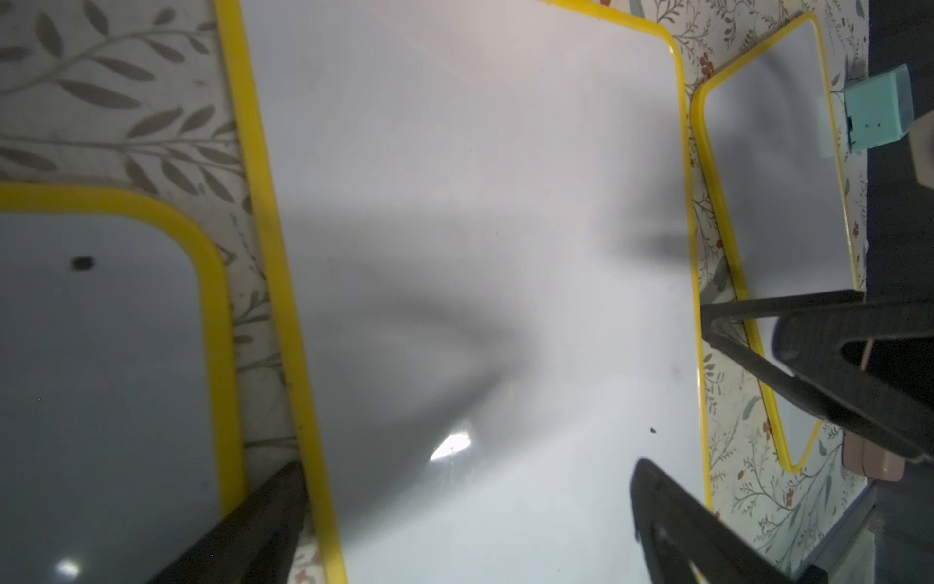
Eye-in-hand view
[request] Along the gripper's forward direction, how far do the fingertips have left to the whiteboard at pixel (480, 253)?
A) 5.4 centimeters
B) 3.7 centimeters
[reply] A)
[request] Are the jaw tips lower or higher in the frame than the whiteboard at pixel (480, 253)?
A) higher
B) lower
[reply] B)
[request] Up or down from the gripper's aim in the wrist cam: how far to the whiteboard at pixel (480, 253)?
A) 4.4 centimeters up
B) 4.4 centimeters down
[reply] A)
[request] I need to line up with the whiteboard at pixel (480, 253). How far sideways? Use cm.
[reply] 0.5 centimeters to the right
